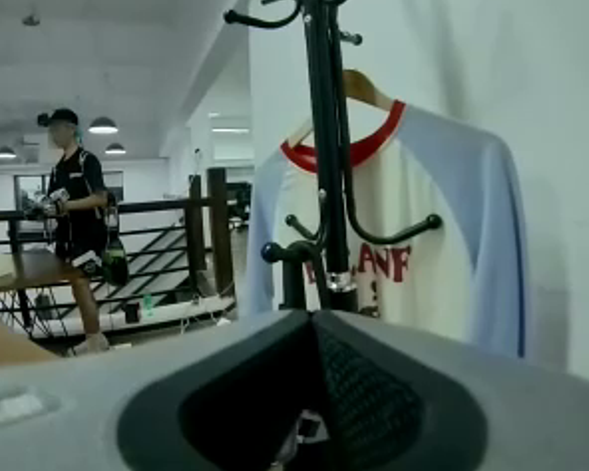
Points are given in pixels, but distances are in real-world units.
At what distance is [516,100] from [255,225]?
0.53m

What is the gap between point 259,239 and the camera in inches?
23.25

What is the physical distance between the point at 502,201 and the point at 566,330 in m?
0.30

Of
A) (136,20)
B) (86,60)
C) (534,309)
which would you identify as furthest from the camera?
(86,60)

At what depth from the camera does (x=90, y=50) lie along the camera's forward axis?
138.58 inches

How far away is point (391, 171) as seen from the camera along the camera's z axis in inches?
15.84

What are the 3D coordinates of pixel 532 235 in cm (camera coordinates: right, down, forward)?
(39.6, 2.0, 43.0)

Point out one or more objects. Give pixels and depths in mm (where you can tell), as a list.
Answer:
- person (74,197)
- rack (315,50): 360 mm

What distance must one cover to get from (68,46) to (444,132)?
528.2 cm

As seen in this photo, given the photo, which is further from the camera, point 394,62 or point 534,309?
point 394,62

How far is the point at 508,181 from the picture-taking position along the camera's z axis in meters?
0.31

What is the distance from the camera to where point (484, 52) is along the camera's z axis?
415 millimetres

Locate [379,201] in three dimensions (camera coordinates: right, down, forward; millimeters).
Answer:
(121, -46, 419)

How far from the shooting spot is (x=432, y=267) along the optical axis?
0.39 meters

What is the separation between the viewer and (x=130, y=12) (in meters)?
2.93

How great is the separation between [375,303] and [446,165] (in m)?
0.22

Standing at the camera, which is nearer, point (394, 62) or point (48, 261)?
point (394, 62)

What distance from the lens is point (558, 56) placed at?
12.26 inches
